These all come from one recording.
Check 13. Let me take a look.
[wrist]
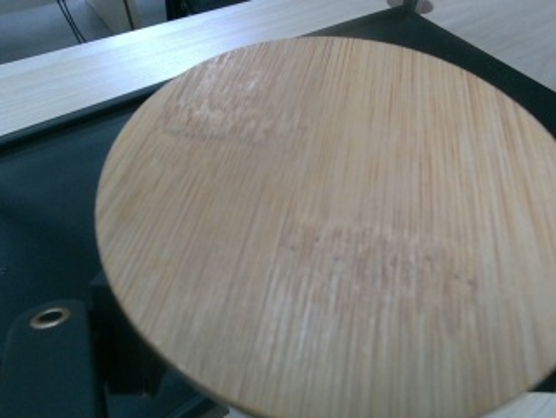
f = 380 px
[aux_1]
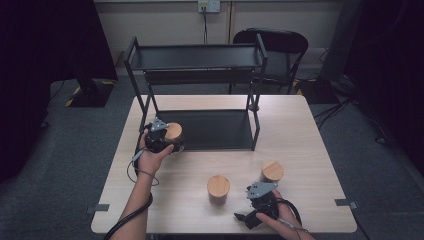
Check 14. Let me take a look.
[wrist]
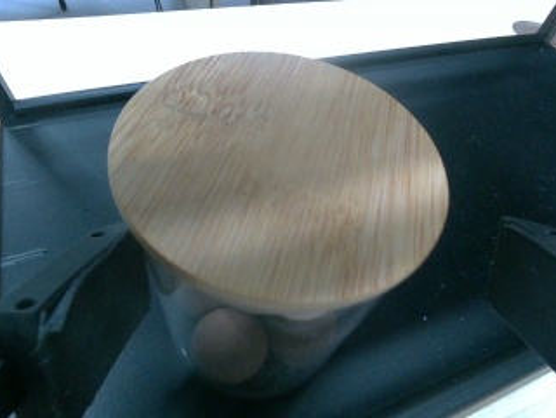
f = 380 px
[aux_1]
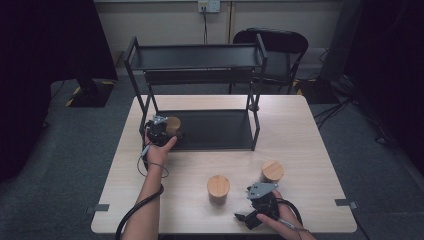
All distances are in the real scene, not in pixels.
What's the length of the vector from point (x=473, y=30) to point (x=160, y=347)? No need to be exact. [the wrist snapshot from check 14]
roughly 340 mm
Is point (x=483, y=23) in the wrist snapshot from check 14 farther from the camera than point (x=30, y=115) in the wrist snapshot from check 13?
yes
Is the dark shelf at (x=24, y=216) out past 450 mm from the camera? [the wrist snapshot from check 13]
no
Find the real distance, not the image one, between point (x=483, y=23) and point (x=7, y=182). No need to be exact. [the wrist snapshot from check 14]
roughly 369 mm
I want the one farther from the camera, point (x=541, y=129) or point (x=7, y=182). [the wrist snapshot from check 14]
point (x=541, y=129)
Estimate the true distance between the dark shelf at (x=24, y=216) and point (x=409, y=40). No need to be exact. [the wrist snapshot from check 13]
roughly 296 mm
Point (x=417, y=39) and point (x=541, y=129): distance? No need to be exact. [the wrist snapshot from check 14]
roughly 124 mm
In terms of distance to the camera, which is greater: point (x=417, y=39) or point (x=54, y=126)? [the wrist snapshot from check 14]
point (x=417, y=39)
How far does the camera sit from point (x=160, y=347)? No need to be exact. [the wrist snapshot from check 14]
roughly 125 mm
